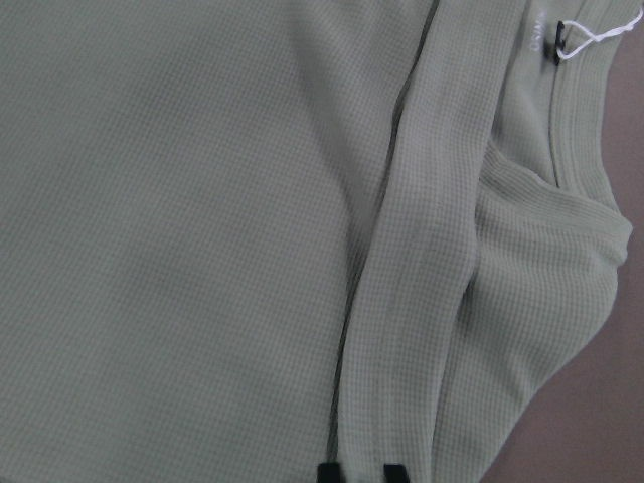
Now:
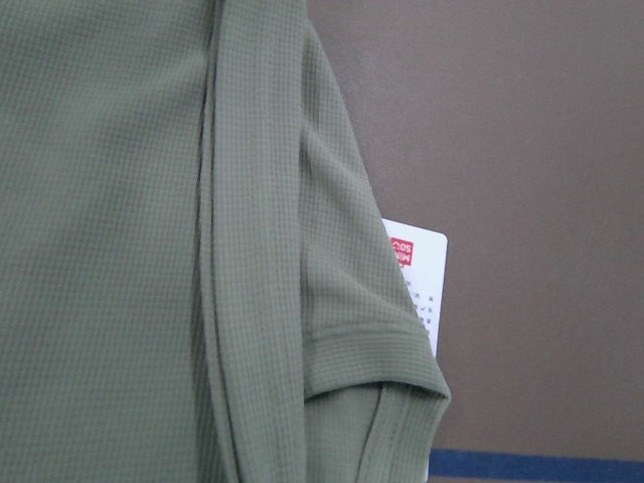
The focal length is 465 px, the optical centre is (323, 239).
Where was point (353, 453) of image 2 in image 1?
out of view
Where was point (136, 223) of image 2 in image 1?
out of view
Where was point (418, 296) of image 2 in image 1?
out of view
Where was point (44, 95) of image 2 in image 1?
out of view
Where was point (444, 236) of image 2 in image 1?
out of view
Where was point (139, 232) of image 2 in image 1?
out of view
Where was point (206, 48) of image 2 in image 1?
out of view
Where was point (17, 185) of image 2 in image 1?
out of view
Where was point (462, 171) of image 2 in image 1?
out of view
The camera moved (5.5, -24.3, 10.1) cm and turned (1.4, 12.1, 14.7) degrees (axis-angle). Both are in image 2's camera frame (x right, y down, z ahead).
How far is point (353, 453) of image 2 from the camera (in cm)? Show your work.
Same point in image 1: out of view, so can't triangulate
Depth ≈ 16.6 cm
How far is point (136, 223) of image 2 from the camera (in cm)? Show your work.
Same point in image 1: out of view, so can't triangulate
Depth ≈ 16.9 cm
